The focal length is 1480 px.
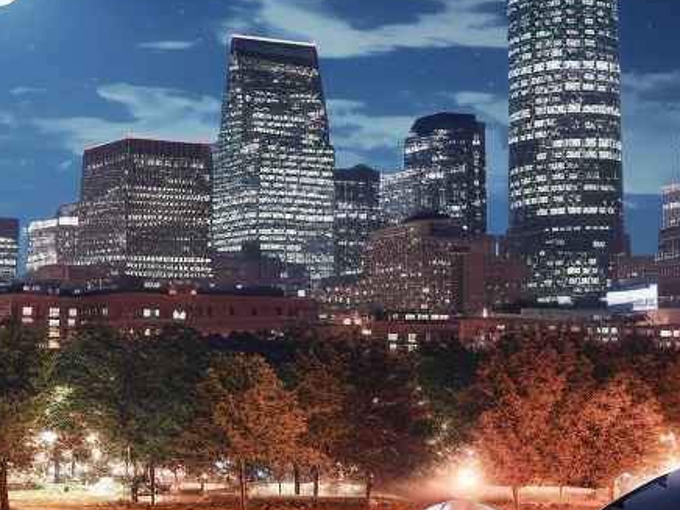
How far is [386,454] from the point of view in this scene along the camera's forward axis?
68.3 meters

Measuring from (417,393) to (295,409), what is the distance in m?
7.77

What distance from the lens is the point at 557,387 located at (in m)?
61.4

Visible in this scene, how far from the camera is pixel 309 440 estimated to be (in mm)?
65595

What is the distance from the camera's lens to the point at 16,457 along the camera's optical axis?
197 feet

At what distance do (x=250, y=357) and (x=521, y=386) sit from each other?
44.3 ft

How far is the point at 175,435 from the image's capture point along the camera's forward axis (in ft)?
249

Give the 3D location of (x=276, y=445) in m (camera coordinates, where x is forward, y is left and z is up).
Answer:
(63.64, 2.73, -8.13)

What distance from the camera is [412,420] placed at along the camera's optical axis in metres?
69.2

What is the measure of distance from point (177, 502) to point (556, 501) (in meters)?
19.3

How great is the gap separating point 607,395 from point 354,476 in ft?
55.9

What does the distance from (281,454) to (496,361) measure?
14665 millimetres

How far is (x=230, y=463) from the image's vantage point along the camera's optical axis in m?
73.0

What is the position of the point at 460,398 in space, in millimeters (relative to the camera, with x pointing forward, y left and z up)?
(80141, -6455, -7697)

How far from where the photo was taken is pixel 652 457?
64939 mm

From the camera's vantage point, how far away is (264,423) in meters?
63.7

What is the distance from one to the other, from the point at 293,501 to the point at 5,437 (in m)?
19.1

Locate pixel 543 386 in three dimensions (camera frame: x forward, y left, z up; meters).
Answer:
(61.79, -8.39, -5.41)
